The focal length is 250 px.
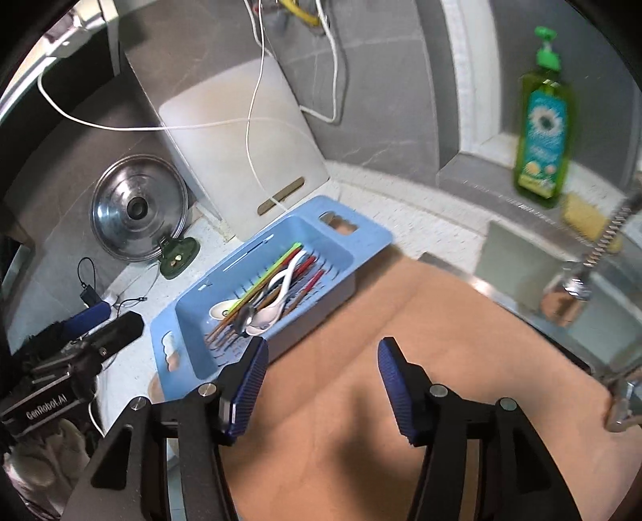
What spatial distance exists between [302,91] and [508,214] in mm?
466

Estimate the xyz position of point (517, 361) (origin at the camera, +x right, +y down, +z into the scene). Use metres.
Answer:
(0.227, 0.099, 0.209)

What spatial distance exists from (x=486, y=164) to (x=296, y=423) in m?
0.517

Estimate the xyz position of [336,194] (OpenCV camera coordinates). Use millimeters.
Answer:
(33, -185, 542)

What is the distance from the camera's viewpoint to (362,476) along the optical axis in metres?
0.194

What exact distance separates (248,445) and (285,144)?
1.809 ft

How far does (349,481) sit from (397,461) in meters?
0.055

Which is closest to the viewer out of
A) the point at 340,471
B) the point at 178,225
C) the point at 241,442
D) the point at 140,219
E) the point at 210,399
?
the point at 210,399

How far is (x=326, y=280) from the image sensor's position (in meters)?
0.389

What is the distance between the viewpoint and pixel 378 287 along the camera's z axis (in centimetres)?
35.4

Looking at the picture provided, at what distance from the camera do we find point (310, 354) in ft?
1.044

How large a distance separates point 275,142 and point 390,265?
35.2 centimetres

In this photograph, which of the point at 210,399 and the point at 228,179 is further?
the point at 228,179

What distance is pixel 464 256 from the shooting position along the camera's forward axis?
0.352m

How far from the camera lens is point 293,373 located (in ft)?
1.004

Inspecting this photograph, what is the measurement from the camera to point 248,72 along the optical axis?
35.4cm

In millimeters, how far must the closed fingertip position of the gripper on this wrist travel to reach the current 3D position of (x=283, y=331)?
172

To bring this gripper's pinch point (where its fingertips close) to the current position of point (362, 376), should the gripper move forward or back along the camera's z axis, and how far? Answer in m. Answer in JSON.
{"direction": "forward", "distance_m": 0.140}

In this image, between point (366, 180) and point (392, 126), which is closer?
point (392, 126)

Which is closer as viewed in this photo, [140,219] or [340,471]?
[340,471]

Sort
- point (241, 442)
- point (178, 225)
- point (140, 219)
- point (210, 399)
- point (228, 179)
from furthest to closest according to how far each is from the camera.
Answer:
point (178, 225)
point (140, 219)
point (228, 179)
point (241, 442)
point (210, 399)

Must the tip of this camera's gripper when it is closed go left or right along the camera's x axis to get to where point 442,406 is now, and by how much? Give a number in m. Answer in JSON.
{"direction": "right", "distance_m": 0.037}

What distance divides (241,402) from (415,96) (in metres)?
0.416

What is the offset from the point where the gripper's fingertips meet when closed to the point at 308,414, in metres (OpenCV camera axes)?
(-0.016, 0.125, 0.129)

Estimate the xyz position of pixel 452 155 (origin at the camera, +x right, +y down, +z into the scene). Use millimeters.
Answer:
(241, -225, 374)

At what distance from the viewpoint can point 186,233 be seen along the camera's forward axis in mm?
642

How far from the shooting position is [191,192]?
61.6 centimetres
